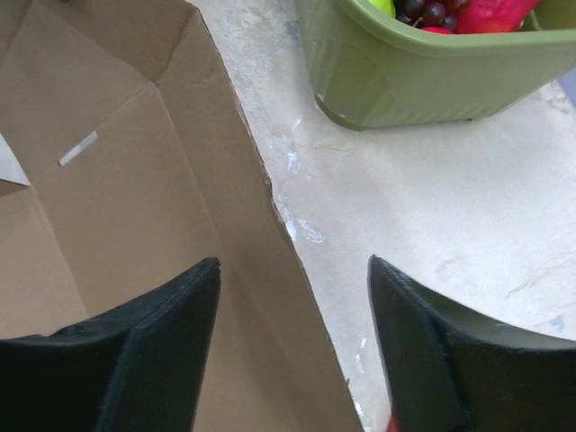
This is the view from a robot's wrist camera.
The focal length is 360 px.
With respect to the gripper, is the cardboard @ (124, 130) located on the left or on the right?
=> left
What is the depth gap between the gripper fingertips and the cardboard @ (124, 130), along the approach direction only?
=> 5.5 cm
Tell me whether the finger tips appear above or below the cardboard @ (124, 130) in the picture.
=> below
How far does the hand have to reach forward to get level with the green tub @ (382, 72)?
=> 17.4 cm
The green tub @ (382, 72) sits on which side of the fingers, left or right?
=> right
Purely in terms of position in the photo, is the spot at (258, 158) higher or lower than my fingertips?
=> higher
